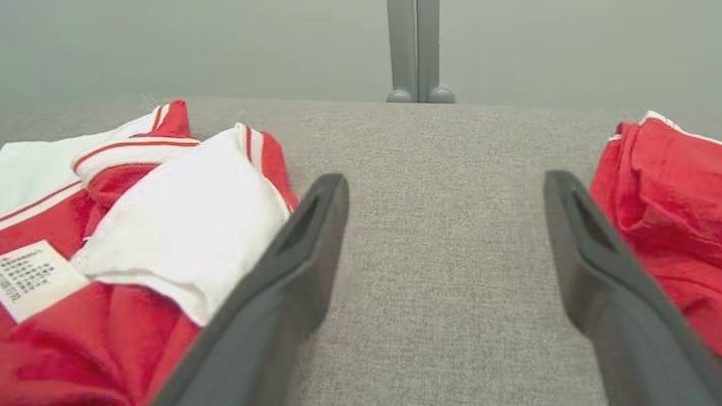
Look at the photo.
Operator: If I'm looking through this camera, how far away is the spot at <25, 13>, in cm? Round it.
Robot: It's about 69 centimetres away.
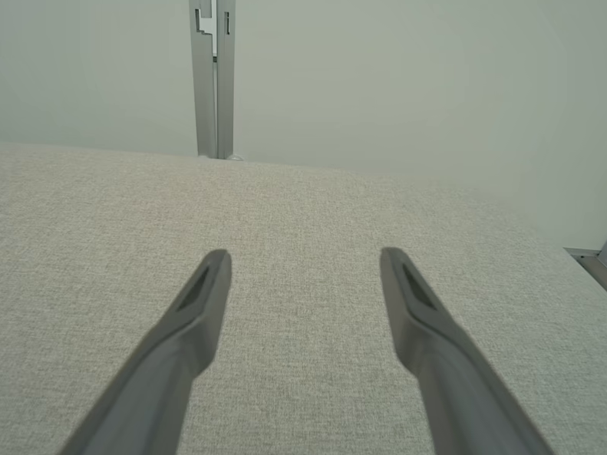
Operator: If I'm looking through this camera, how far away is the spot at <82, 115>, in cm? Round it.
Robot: It's about 65 centimetres away.
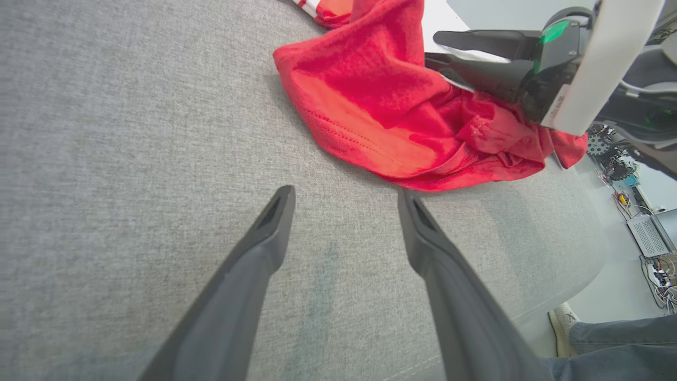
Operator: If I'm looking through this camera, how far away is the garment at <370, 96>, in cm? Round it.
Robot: It's about 16 centimetres away.
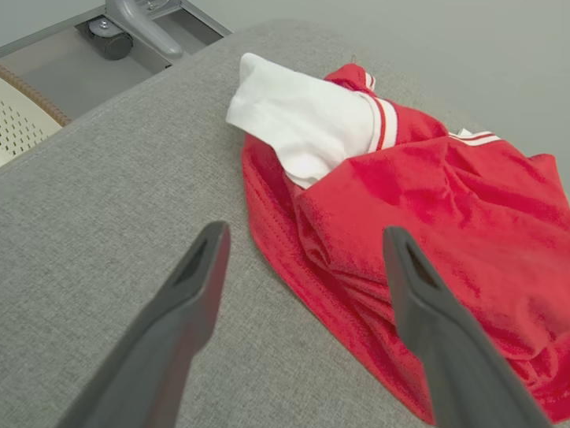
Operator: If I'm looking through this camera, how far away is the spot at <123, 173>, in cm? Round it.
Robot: It's about 19 centimetres away.
